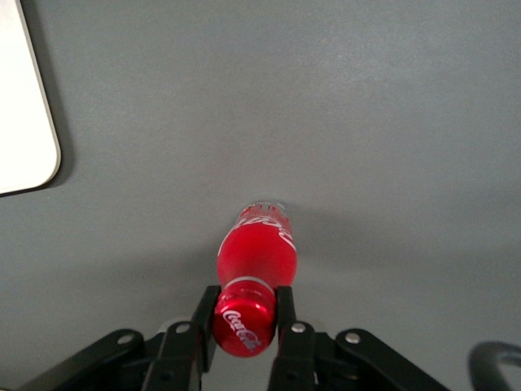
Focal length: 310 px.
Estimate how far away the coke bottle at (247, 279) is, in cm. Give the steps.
True size ≈ 3.9 cm
Endpoints: (218, 278), (291, 282)
Size in pixels = √((291 − 218)² + (282 − 278)²) = 73 px
Distance from the camera = focal length × true size / size in pixels = 310 × 3.9 / 73 = 16.6 cm
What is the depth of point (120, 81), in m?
0.291
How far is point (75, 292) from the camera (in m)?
0.322
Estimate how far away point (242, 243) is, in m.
0.177
